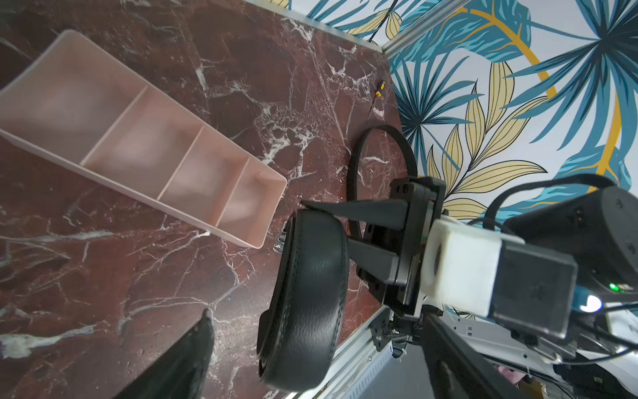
how far forward along the gripper's axis is the pink storage tray @ 83,112 relative to the finger tips

9.2in

Need the left-right offset of the pink storage tray @ 83,112 wrt the fingertips.

11.6in left

To aim straight at the pink storage tray @ 83,112, how far up or down in the end effector's frame should the gripper travel?

2.0in up

